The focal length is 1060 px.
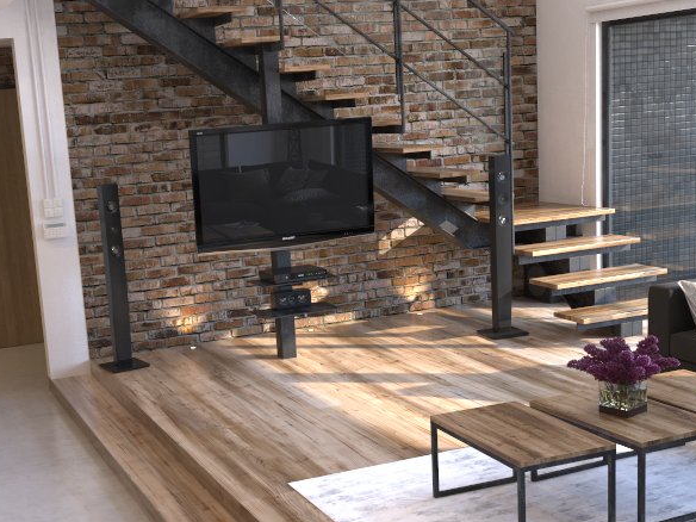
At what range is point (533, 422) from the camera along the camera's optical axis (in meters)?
4.16

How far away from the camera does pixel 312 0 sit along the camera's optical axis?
21.3 feet

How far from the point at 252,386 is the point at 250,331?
1.41 meters

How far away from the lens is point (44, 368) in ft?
25.5

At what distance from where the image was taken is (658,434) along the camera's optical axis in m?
3.96

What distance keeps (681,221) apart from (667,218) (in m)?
0.12

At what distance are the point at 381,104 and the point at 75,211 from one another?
93.9 inches

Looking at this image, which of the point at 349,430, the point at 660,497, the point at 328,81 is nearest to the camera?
the point at 660,497

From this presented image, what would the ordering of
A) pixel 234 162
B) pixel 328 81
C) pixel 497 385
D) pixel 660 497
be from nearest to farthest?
pixel 660 497 < pixel 497 385 < pixel 234 162 < pixel 328 81

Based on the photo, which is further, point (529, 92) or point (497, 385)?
point (529, 92)

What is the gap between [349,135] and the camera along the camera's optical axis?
6708 millimetres

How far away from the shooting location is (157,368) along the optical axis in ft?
22.2

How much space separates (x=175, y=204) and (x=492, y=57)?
7.62ft

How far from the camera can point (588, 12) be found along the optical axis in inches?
305

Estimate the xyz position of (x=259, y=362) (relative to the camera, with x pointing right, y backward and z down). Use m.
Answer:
(-0.57, -6.79, 0.66)

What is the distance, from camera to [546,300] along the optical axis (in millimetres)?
8255

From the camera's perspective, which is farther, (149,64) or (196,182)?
(149,64)

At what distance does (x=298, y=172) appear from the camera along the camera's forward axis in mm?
6595

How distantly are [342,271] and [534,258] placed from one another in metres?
1.42

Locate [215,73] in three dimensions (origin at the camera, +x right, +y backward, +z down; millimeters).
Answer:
(-853, -6795, -1201)

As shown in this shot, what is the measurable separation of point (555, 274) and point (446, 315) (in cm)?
86

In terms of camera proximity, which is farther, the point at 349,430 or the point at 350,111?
the point at 350,111

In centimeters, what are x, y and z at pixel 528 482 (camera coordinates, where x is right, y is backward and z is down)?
(76, -449, 93)
